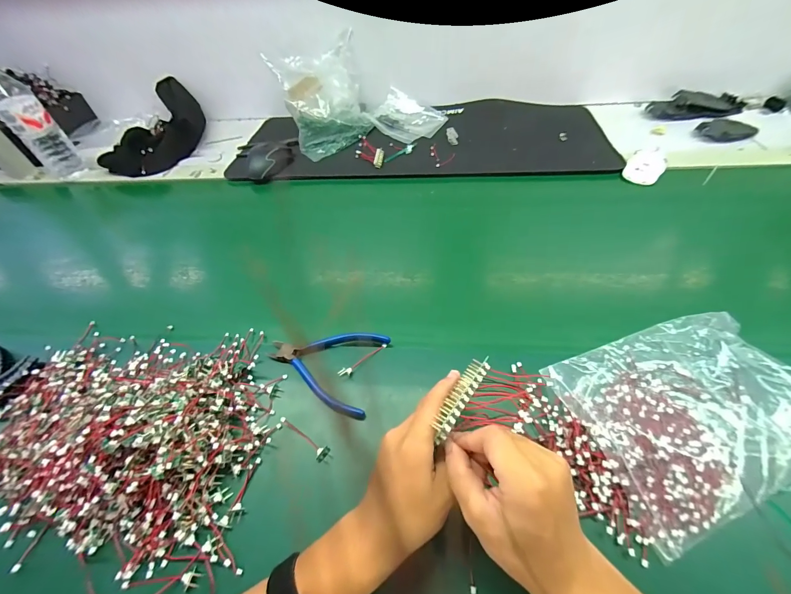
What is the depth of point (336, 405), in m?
0.40
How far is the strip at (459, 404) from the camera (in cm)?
28.2
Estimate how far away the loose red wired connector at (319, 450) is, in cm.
36.0
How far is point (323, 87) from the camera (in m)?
0.68
